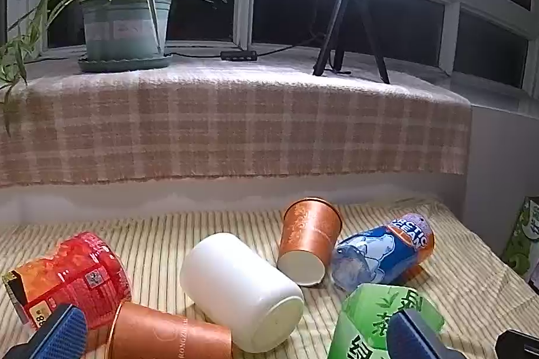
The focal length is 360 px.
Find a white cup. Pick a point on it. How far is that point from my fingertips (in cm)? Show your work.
Where the fingertips would meet: pixel (232, 302), depth: about 13.1 cm
White cup: pixel (240, 292), depth: about 28.2 cm
Forward = object depth - fingertip depth = 28.2 - 13.1 = 15.1 cm
Right of the fingertips: about 0.6 cm
Down from the fingertips: about 3.2 cm
Total distance = sqrt(forward^2 + right^2 + down^2) = sqrt(15.1^2 + 0.6^2 + 3.2^2) = 15.4 cm
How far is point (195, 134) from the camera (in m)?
0.46
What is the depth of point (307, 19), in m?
1.14
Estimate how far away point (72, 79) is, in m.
0.42
